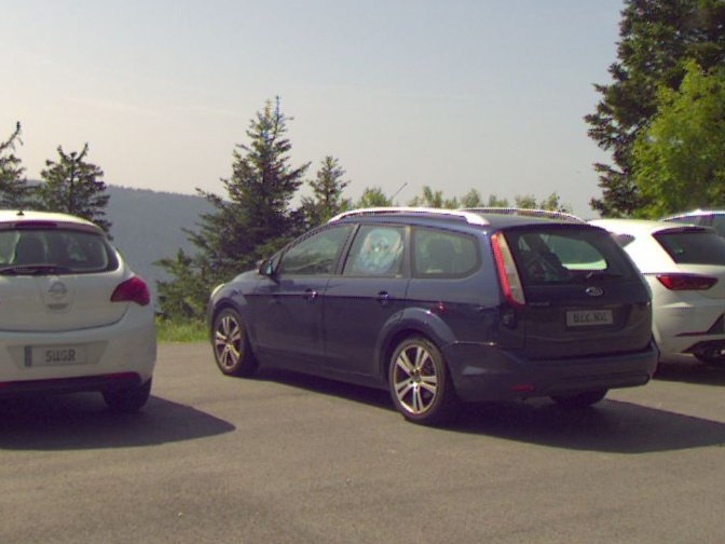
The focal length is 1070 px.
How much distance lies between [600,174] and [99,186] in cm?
5279

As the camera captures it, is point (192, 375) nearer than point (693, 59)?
Yes

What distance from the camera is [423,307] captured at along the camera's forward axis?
25.7ft

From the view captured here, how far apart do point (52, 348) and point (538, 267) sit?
3406 millimetres

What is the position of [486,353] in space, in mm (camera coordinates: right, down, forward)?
(798, 519, 7423)

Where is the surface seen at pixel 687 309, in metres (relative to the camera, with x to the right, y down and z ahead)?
(2.87, 0.30, 10.20)

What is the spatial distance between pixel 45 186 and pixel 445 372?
7120 centimetres

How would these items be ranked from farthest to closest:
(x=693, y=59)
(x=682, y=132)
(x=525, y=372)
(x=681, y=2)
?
(x=681, y=2) > (x=693, y=59) > (x=682, y=132) > (x=525, y=372)

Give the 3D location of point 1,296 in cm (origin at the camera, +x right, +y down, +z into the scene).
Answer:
(-237, 16, 681)

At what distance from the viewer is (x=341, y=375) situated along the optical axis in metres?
8.78

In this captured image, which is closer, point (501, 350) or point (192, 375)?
point (501, 350)

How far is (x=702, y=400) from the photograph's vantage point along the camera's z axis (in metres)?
9.06

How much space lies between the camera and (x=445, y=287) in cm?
771

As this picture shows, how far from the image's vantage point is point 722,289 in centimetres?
1030

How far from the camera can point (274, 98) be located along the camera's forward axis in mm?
29409

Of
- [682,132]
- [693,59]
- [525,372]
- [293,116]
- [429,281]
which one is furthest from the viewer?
[293,116]

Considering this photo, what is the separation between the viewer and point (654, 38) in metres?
26.3

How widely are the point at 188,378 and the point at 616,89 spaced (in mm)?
19797

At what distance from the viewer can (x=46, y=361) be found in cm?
690

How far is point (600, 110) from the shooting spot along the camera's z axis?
28021 mm

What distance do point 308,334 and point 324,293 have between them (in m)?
0.45

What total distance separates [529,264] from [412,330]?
3.56 ft

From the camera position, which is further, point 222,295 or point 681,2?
point 681,2
